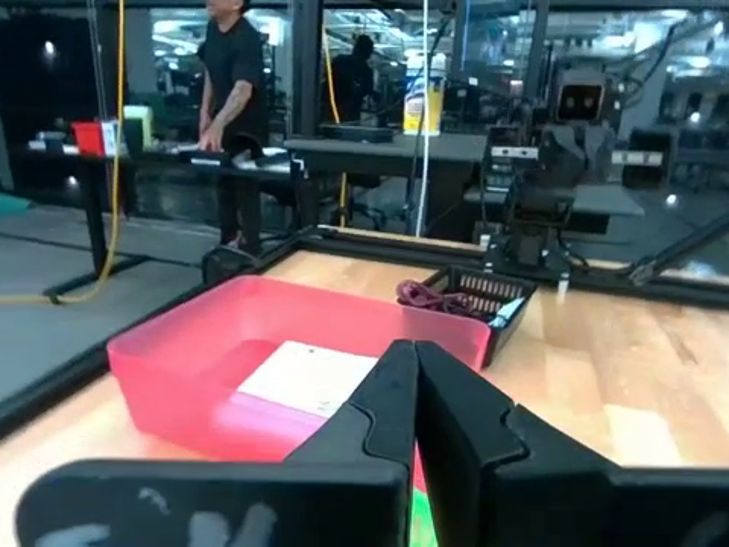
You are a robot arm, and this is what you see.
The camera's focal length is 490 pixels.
between the spot at pixel (78, 128) and the spot at pixel (287, 411) which is further from camera
Answer:
the spot at pixel (78, 128)
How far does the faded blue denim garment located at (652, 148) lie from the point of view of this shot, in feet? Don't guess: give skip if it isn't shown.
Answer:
skip
Locate a red bin and estimate the distance from the camera (feet). Don't guess: give skip if it isn't shown.
Answer:
(196, 353), 1.5 ft
